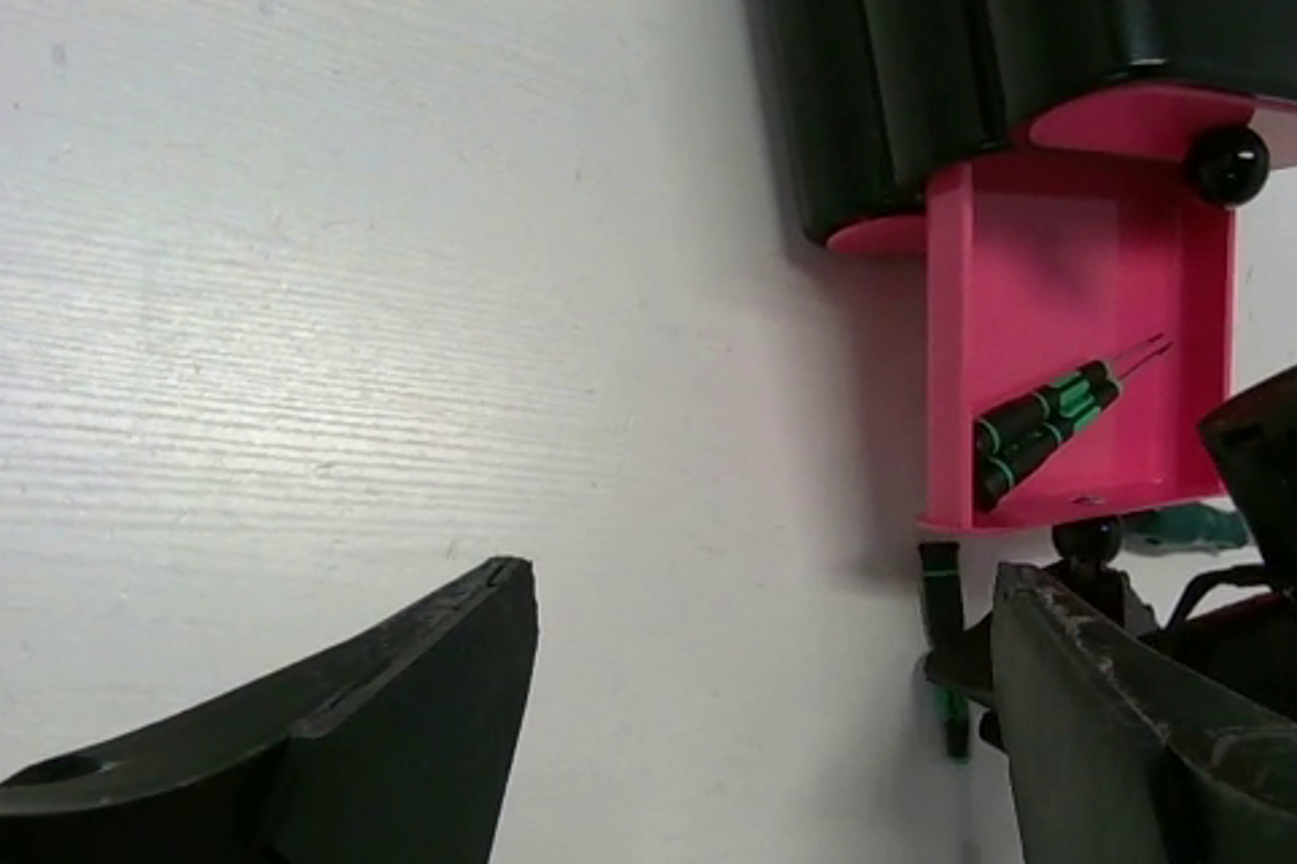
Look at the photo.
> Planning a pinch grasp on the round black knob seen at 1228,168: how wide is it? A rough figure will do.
3 cm.
